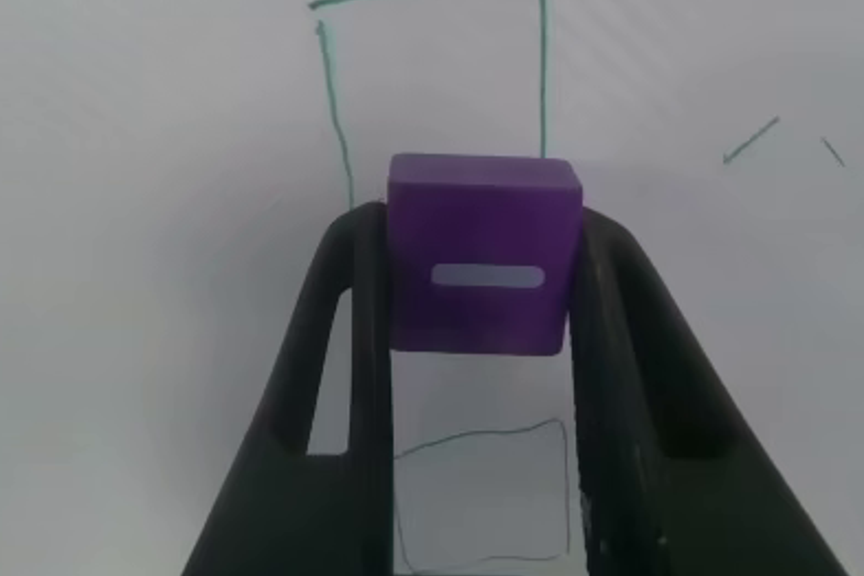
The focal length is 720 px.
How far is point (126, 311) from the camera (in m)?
0.169
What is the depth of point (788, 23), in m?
0.143
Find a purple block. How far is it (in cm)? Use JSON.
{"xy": [480, 209], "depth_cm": 10.9}
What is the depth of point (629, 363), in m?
0.088
